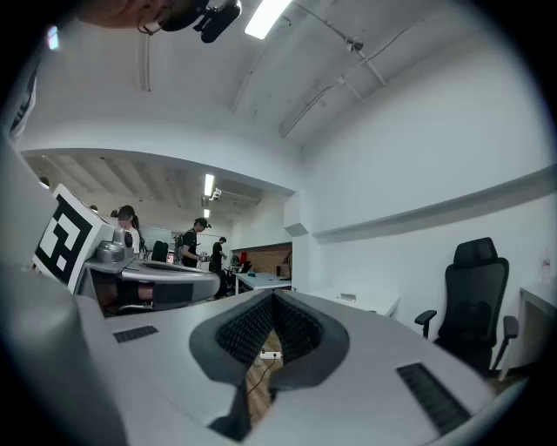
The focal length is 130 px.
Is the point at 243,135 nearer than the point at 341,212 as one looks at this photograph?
No

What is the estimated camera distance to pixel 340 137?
152.6 centimetres

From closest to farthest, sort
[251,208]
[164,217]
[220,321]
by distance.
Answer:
[220,321] → [251,208] → [164,217]

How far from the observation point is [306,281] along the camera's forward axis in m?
1.682

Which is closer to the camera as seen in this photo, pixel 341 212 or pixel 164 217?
pixel 341 212

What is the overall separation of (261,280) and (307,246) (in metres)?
0.995

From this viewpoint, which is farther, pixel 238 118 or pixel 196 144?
pixel 238 118

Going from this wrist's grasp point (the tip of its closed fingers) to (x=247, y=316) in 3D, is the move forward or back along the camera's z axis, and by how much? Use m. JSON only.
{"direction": "back", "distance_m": 0.029}

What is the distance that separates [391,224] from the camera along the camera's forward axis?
105.4 cm

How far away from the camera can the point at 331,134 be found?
168.1 cm

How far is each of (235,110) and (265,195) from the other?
7.287 feet

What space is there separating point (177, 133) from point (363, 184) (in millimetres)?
2309

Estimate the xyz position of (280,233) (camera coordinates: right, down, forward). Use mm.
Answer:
(43, 198, 2625)

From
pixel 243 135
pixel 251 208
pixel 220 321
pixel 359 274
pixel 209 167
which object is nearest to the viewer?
pixel 220 321

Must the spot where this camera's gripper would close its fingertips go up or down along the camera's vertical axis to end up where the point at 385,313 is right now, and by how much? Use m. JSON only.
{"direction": "down", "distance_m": 0.534}

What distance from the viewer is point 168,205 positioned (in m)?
5.301

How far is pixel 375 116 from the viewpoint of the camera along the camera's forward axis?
106.9 centimetres

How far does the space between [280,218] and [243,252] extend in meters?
2.831

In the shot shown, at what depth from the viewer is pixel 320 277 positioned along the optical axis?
1718 mm

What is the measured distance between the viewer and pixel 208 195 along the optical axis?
3569 millimetres

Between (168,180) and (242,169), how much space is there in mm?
3880

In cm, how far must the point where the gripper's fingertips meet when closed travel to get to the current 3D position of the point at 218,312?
4.8

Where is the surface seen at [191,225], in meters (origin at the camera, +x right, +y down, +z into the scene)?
(-4.213, 0.097, 5.729)

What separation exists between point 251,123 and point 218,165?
104.2cm

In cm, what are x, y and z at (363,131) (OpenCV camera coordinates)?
(101.2, -109.0, 122.4)

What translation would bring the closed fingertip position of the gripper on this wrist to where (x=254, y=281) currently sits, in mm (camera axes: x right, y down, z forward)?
(-375, 882, 1871)

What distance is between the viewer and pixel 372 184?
1.132 metres
